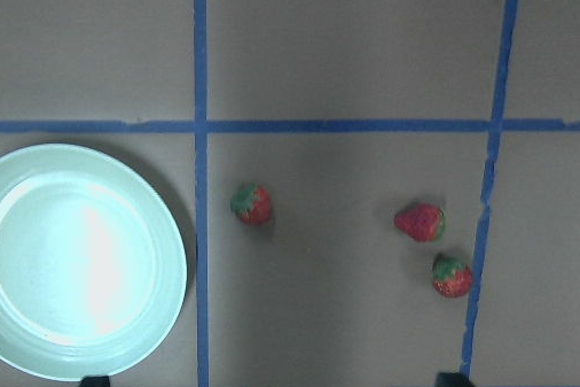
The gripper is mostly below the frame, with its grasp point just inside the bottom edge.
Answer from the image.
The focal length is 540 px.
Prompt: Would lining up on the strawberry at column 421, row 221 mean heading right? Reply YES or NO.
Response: YES

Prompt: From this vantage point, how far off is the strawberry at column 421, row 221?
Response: ~42.5 cm

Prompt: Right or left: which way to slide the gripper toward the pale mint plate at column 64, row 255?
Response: Left

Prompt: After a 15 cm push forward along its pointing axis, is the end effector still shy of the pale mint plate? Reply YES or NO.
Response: YES

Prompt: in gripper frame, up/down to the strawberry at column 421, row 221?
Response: Up by 0.8 cm

